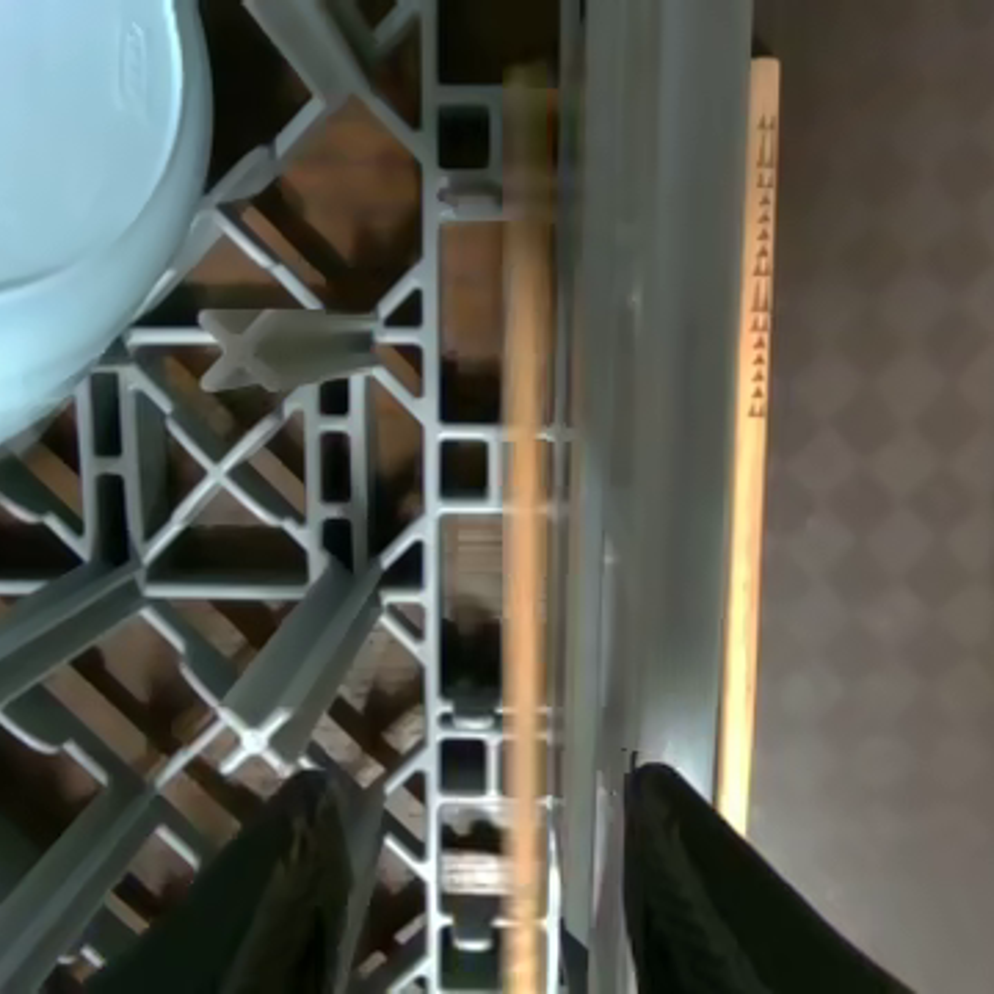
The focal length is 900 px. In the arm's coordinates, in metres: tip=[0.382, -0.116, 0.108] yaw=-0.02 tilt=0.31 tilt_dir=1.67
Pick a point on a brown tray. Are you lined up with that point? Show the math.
Brown tray: at (901, 277)
Spot straight below the gripper: (478, 582)
Error right in the image ~ 0.090 m
Error up in the image ~ 0.067 m
Image right, in the arm's axes = (cos(yaw), sin(yaw)) = (cos(-0.02), sin(-0.02)) = (1.000, -0.020)
Image up, in the arm's axes = (-sin(yaw), cos(yaw)) = (0.020, 1.000)
Move = error right * image right + error up * image up = 0.090 * (1.000, -0.020) + 0.067 * (0.020, 1.000) = (0.091, 0.065) m
Goal = tip + move = (0.382, -0.116) + (0.091, 0.065) = (0.473, -0.051) m
Distance to move = sqrt(0.091**2 + 0.065**2) = 0.112 m
Lined up (within 0.02 m)? 0.112 >= 0.02, so no
